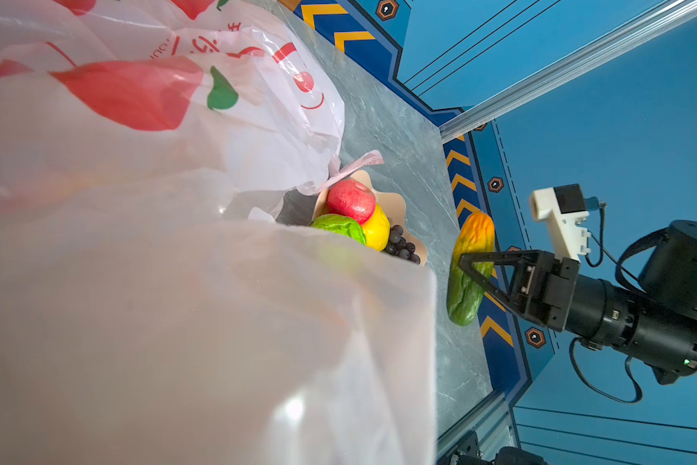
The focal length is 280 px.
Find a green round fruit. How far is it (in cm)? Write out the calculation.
Position in the image: (338, 221)
Endpoints: (317, 217), (364, 233)
Size in pixels = sqrt((364 - 317)^2 + (233 - 217)^2) = 50 px
Real size: about 5.6 cm
Depth = focal length * real size / size in pixels = 280 * 5.6 / 50 = 31.4 cm
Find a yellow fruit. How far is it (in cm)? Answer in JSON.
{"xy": [377, 225], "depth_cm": 38.4}
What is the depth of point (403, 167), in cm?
65.4
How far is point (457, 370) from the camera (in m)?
0.593
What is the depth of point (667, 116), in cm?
60.1
